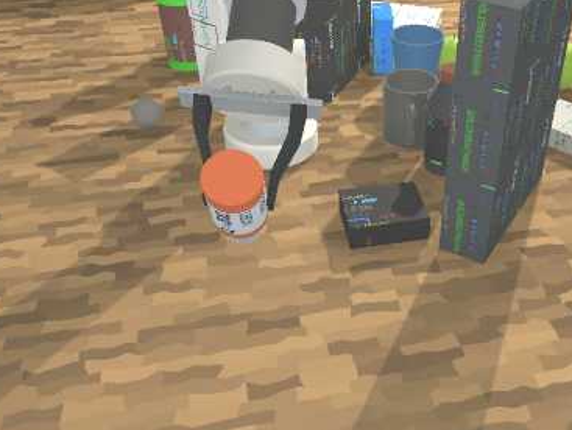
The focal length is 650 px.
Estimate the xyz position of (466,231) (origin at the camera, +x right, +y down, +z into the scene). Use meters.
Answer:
(0.188, 0.017, 0.659)

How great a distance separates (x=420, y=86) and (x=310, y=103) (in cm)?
39.4

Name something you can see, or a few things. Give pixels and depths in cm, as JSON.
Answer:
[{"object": "box", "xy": [384, 215], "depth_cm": 70.0}, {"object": "mug", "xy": [406, 106], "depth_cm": 82.3}]

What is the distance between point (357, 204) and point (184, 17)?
477 millimetres

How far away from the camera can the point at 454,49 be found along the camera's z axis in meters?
0.984

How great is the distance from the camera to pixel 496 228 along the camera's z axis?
66.6cm

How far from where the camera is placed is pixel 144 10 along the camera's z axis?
4.259 feet

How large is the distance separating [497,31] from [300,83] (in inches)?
6.70

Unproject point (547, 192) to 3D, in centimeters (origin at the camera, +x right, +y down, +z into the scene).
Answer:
(32.0, -2.8, 76.0)

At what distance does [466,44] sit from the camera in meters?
0.547

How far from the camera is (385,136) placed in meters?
0.874

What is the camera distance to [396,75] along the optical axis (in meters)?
0.867

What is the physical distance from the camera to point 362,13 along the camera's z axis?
1.004 meters

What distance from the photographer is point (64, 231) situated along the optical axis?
0.771 m

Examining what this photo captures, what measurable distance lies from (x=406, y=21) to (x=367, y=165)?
44.5 cm
